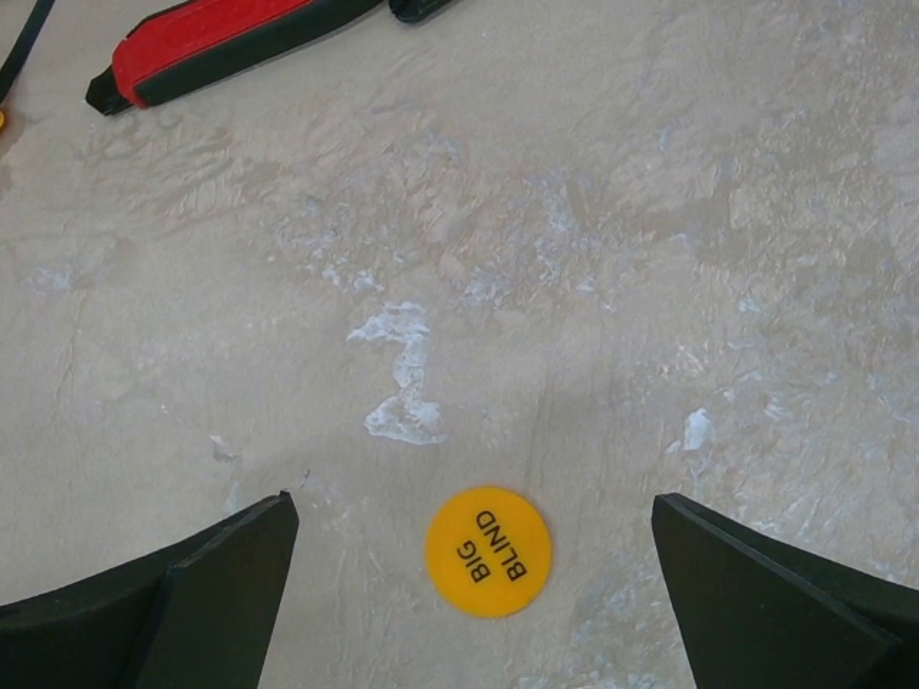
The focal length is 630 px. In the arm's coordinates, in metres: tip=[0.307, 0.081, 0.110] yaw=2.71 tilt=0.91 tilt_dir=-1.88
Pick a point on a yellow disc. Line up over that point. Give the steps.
Yellow disc: pixel (487, 537)
Going straight down, the gripper lands at: (513, 485)
Gap right in the image ≈ -0.011 m
Gap up in the image ≈ -0.019 m
Image right, in the arm's axes = (cos(yaw), sin(yaw)) = (cos(2.71), sin(2.71)) = (-0.908, 0.418)
Image up, in the arm's axes = (-sin(yaw), cos(yaw)) = (-0.418, -0.908)
Move = gap right × image right + gap up × image up = -0.011 × (-0.908, 0.418) + (-0.019) × (-0.418, -0.908) = (0.018, 0.013) m
New position = tip + move = (0.307, 0.081) + (0.018, 0.013) = (0.325, 0.094) m
Distance to move = √(0.018² + 0.013²) = 0.022 m
Lined up before the move (within 0.02 m)? 0.022 ≥ 0.02, so no
